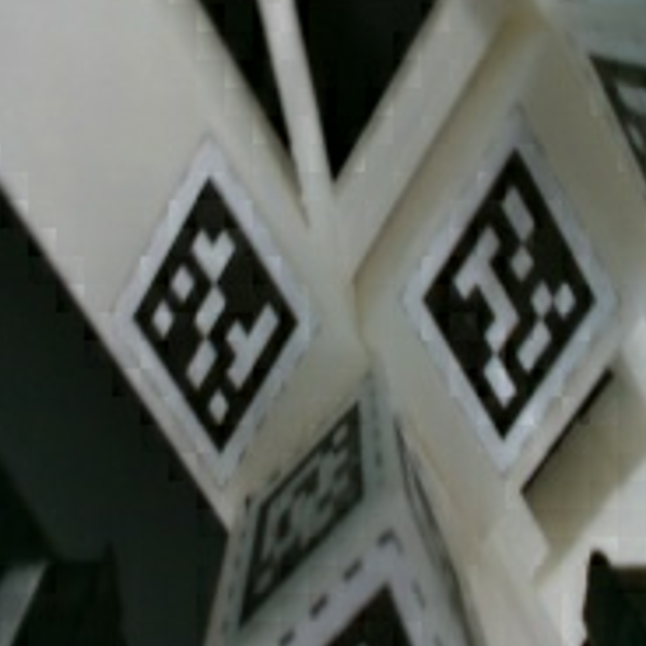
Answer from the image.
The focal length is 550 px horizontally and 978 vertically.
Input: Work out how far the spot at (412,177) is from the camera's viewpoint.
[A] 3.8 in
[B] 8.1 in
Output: [A] 3.8 in
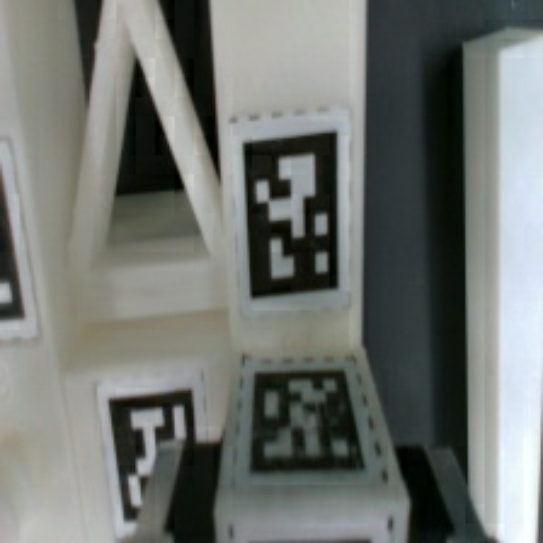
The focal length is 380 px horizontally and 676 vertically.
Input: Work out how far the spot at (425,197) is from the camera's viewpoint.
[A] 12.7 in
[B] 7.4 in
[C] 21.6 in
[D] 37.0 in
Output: [B] 7.4 in
